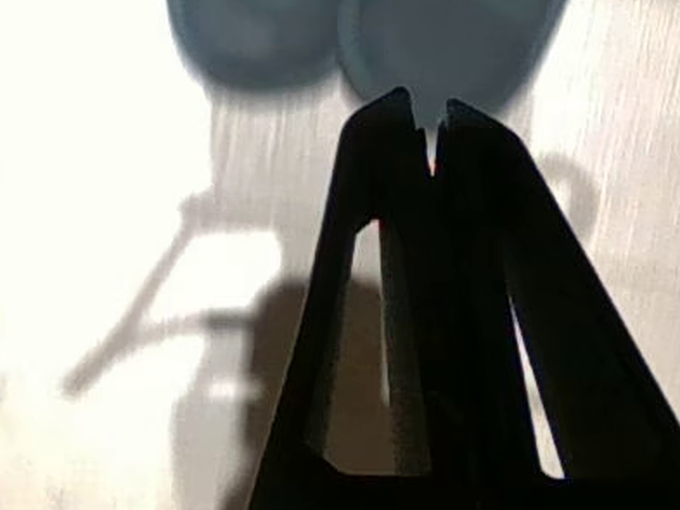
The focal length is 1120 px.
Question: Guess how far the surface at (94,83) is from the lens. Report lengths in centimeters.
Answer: Approximately 44.6 cm.

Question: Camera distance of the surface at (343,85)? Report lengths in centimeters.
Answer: Approximately 44.6 cm.

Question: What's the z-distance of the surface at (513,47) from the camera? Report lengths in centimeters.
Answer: Approximately 42.2 cm.

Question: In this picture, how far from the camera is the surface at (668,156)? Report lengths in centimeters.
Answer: Approximately 45.5 cm.

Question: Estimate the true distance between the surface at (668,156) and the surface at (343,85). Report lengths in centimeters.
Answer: Approximately 13.6 cm.

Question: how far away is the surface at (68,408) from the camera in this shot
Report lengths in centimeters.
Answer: Approximately 47.0 cm.

